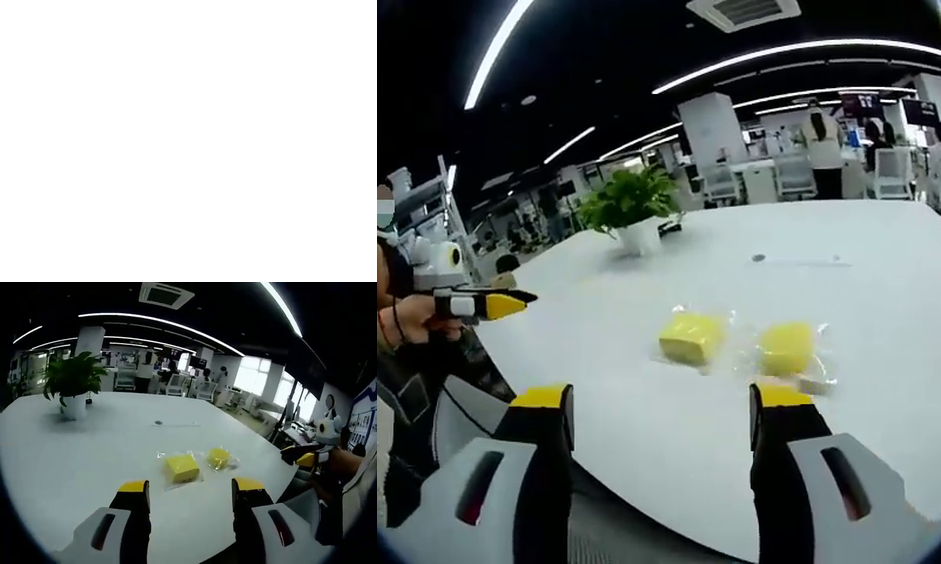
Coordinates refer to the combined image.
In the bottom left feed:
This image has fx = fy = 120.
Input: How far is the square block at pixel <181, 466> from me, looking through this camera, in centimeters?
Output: 34.0 cm
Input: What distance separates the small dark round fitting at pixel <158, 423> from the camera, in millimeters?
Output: 631 mm
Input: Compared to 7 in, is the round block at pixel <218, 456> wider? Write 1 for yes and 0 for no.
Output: 0
